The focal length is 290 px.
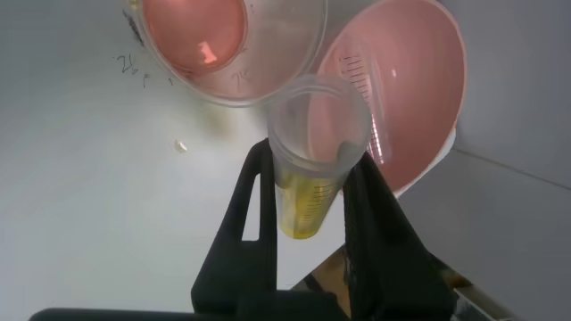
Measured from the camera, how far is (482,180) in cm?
39.3

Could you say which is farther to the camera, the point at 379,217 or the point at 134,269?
the point at 134,269

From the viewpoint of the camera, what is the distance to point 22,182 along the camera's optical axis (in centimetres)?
19.1

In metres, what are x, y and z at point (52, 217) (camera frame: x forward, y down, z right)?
(0.206, 0.038, -0.166)

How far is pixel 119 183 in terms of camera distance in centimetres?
21.7

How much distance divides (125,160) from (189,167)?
0.047 m

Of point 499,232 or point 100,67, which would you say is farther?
point 499,232

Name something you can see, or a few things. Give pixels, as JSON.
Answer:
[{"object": "yellow tube", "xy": [307, 174]}]

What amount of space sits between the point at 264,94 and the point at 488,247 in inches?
18.34

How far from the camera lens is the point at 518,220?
0.382 meters

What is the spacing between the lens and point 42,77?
0.176 m

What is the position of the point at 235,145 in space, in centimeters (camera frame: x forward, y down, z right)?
(24.6, -1.5, -4.1)

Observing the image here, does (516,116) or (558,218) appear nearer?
(516,116)

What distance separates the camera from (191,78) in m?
0.211

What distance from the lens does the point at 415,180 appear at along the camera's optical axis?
0.248 m

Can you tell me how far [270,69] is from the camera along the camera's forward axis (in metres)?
0.235

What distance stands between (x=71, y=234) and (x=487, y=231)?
53.9 centimetres

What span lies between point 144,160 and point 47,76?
7.8 centimetres
